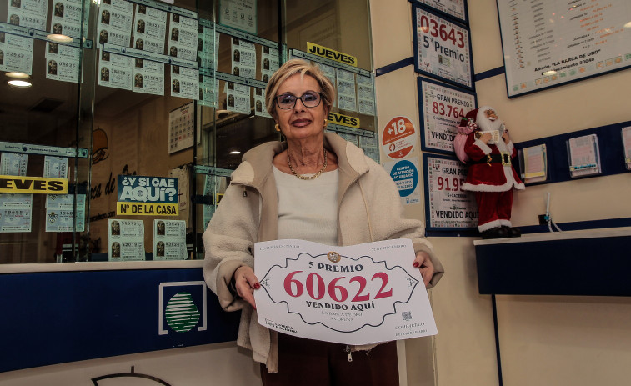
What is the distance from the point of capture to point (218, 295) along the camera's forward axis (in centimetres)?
150

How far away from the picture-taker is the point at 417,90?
9.38ft

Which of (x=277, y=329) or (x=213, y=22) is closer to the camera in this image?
(x=277, y=329)

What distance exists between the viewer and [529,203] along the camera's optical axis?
3.02 m

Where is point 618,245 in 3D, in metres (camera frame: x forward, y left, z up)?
(2.28, -1.51, -0.26)

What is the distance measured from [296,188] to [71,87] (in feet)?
3.64

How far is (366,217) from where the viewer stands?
161 centimetres

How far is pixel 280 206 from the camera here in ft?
5.25

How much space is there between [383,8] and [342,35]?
33 centimetres

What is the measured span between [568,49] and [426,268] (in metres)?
2.21

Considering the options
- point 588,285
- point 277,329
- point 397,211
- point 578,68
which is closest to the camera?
point 277,329

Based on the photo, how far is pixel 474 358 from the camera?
9.41ft

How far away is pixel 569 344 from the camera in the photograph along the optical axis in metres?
2.78

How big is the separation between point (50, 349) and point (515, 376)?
2.71 meters

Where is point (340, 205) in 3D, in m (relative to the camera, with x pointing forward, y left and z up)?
(1.58, -0.09, -0.04)

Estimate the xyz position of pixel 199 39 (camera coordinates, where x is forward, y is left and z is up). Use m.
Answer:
(2.31, 0.59, 0.78)

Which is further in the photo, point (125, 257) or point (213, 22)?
point (213, 22)

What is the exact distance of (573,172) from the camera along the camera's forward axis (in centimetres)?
280

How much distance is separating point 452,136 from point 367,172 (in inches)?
61.0

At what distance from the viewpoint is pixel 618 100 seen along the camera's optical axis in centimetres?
271

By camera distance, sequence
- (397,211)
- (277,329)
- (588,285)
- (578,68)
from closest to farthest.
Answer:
(277,329)
(397,211)
(588,285)
(578,68)

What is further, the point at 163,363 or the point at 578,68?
the point at 578,68

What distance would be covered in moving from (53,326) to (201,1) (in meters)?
1.67
